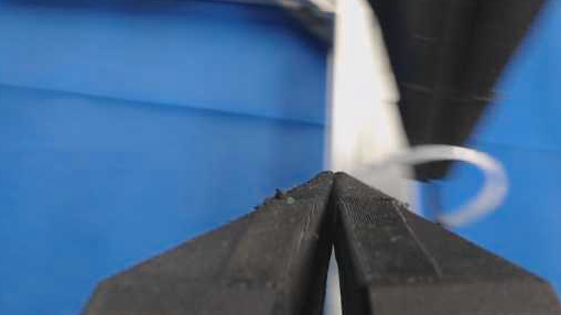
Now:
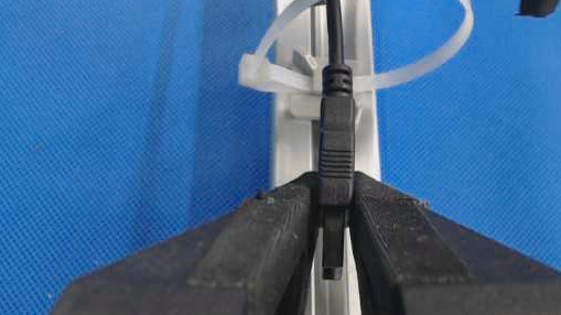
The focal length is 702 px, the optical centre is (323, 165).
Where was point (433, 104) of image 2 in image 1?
hidden
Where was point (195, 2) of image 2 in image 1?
[268, 162]
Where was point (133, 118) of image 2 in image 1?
hidden
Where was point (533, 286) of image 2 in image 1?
on the gripper
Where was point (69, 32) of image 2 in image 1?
[165, 185]
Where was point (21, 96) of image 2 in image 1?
[125, 238]
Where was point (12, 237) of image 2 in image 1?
out of view
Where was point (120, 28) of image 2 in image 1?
[207, 182]
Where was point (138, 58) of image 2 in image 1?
[221, 208]
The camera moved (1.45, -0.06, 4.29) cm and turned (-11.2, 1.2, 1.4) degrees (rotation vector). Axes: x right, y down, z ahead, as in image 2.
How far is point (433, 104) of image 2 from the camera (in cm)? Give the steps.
Same point in image 1: hidden, so can't triangulate
Estimated depth ≈ 23.6 cm
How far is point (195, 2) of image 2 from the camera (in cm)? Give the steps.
Same point in image 1: (268, 162)
Lens distortion: small
Without the rotation = (268, 162) rotated by (11.2, -1.2, -1.4) degrees = (250, 24)
Disparity in x = 250 − 195 = 55 px
Pixels from centre = 250 − 323 = -73 px
Depth = (focal length × move right − pixels from centre × move ahead) / disparity = (702 × 1.45 − (-73) × 4.29) / 55 = (1017.9 − (-313.17)) / 55 = 1331.07 / 55 = 24.2 cm
